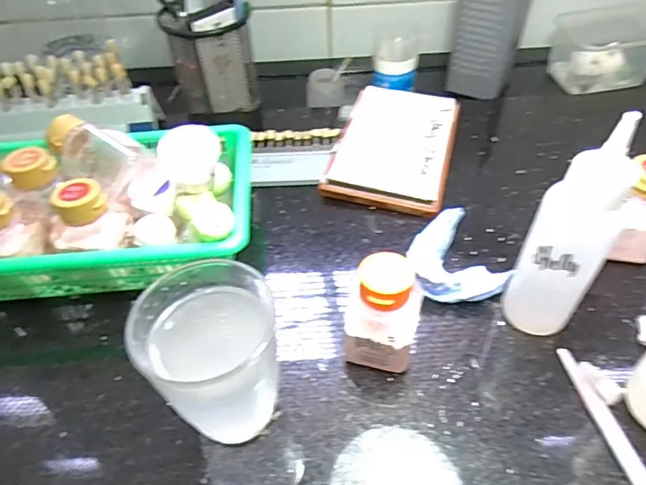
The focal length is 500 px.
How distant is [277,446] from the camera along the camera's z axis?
0.275m

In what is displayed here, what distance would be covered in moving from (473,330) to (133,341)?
207mm

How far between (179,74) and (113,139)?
0.172m

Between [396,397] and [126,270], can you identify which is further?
[126,270]

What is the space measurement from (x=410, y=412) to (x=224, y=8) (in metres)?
0.370

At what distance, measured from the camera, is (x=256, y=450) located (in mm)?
274

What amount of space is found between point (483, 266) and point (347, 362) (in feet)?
0.383

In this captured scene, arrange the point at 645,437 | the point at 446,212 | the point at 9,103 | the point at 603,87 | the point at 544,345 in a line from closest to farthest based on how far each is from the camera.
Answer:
the point at 645,437 → the point at 544,345 → the point at 446,212 → the point at 9,103 → the point at 603,87

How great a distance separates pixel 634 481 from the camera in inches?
10.07

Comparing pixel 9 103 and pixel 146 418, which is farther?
pixel 9 103

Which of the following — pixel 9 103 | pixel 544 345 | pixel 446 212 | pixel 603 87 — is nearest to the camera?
pixel 544 345

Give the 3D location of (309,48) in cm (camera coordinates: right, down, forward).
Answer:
(-1.6, -22.7, 58.2)

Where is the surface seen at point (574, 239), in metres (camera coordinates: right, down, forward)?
(0.129, -0.001, 0.256)

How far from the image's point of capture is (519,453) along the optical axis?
26.8 cm

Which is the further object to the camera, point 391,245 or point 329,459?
point 391,245

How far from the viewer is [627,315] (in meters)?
0.324

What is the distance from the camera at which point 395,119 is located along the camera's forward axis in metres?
0.452

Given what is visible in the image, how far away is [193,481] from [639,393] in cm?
24.5

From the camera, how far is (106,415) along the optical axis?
0.291 meters

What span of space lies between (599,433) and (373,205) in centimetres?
21.4

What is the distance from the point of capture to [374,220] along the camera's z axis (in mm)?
389

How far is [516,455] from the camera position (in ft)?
0.879

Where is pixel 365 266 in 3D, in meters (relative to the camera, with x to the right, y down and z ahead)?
(0.023, 0.013, 0.270)
